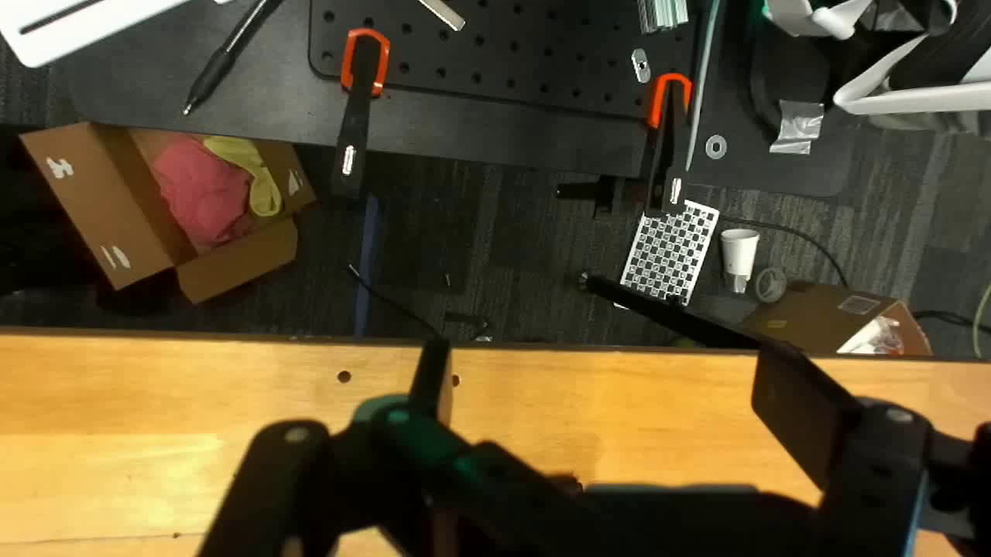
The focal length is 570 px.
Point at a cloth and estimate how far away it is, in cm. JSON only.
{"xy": [204, 184], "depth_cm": 116.3}
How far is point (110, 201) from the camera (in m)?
0.981
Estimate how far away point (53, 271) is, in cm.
106.8
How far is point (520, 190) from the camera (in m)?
1.383
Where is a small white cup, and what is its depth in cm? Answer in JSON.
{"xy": [741, 238], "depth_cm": 151.4}
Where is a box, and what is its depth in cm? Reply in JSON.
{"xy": [94, 157], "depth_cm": 97.4}
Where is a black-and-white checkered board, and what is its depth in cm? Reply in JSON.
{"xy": [669, 248], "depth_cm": 150.9}
